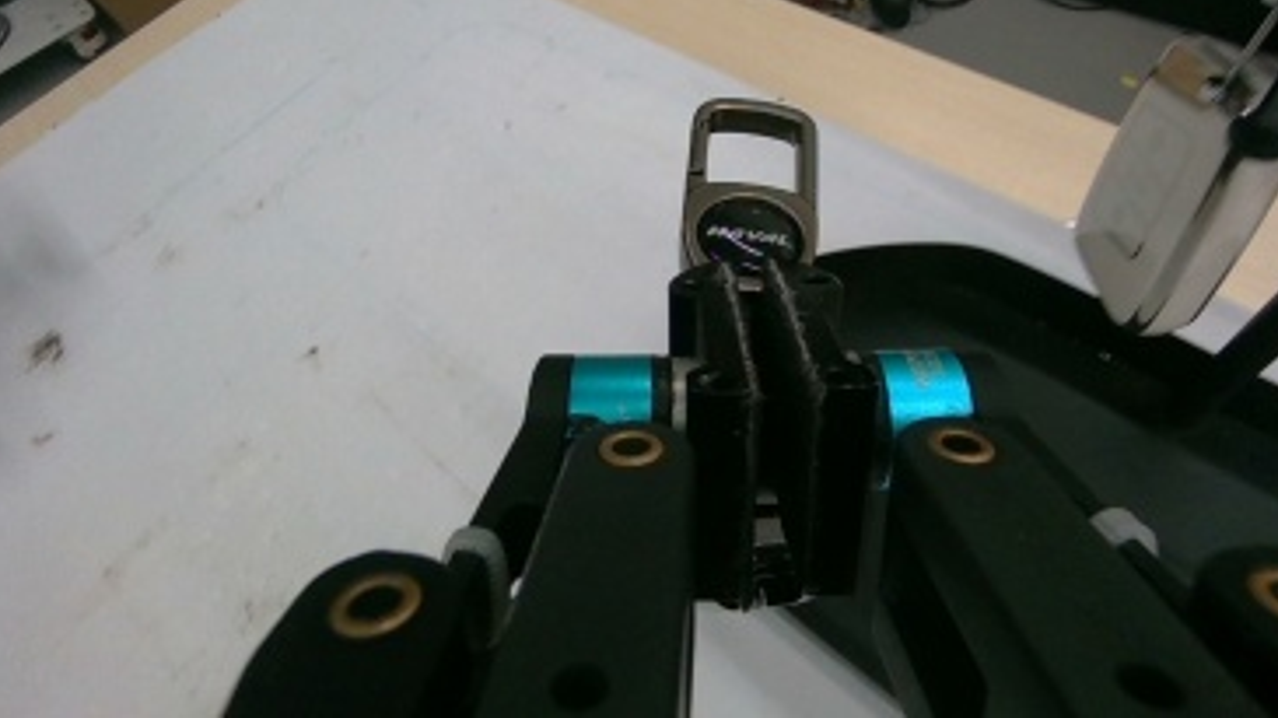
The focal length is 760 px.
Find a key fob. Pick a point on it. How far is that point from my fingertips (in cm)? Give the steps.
Where the fingertips would meet: pixel (728, 341), depth ~ 11.2 cm
Key fob: pixel (1181, 194), depth ~ 15.4 cm
Ahead = object depth - fingertip depth = 15.4 - 11.2 = 4.2 cm
Right of the fingertips ~ 9.6 cm
Down from the fingertips ~ -2.7 cm
Total distance = sqrt(ahead**2 + right**2 + down**2) = sqrt(4.2**2 + 9.6**2 + (-2.7)**2) = 10.8 cm
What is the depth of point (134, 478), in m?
0.339
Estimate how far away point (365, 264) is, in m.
0.382
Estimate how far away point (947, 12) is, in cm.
133.8
